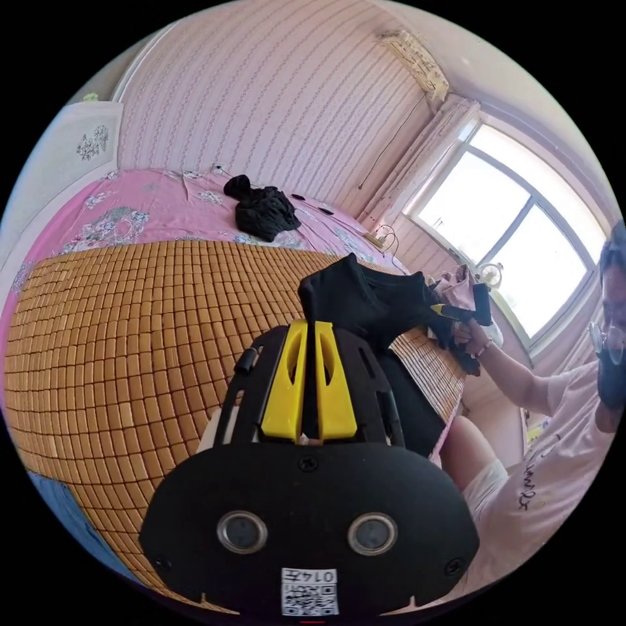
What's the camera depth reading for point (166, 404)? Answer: approx. 211mm
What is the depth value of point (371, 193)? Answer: approx. 1943mm
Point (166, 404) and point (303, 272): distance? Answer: approx. 556mm
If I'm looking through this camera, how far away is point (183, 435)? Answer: approx. 197mm
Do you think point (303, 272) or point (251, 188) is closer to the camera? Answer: point (303, 272)
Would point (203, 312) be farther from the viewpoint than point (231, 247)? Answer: nope
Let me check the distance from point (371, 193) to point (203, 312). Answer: approx. 2428mm
